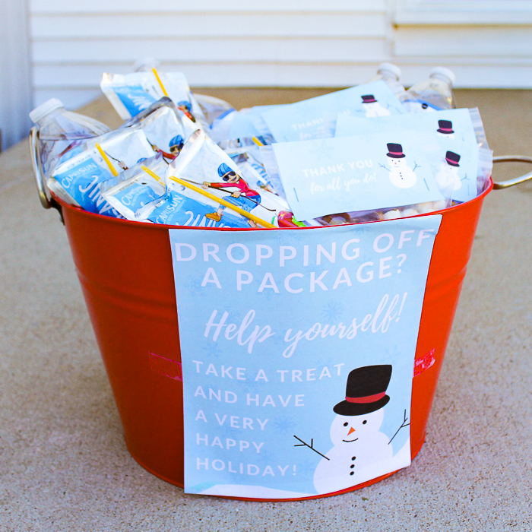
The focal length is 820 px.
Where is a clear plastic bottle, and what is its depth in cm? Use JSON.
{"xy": [61, 131], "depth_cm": 77.7}
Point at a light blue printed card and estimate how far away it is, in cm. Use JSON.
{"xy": [299, 354], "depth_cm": 66.8}
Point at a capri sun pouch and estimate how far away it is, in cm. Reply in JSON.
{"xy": [96, 169], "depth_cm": 68.4}
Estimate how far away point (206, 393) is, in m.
0.692
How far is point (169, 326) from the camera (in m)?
0.673
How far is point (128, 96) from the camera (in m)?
0.768
